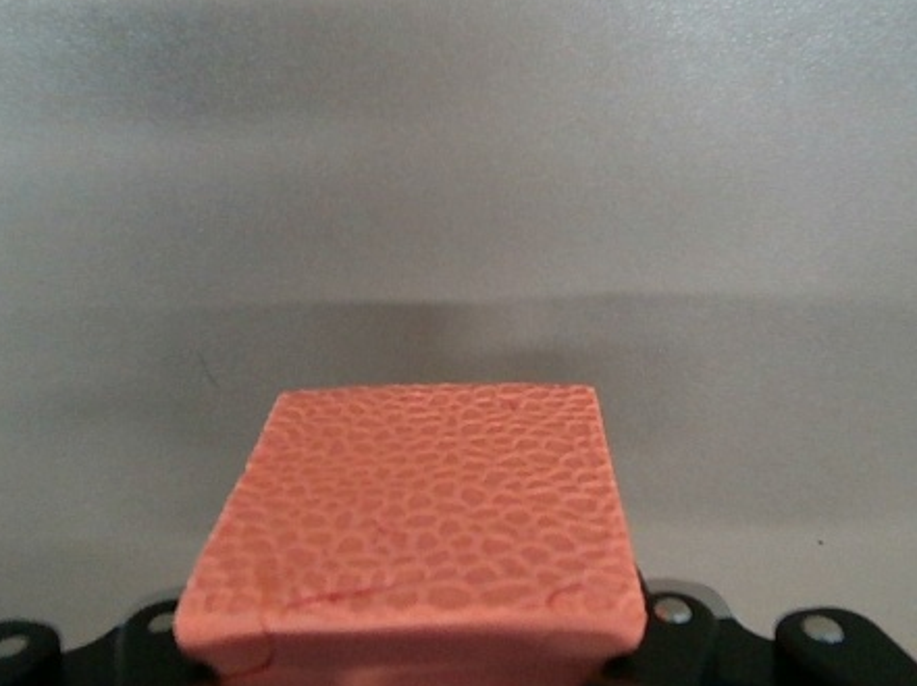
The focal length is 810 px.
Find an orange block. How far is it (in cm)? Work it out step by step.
Location: (414, 566)
Endpoints: (200, 558), (631, 558)
Span in pixels = 631 − 200 = 431 px
Physical span ≈ 5.7 cm
Depth = focal length × physical span / span in pixels = 810 × 5.7 / 431 = 10.7 cm
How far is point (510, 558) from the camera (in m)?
0.104
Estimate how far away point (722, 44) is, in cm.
19.4
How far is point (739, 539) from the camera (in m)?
0.230
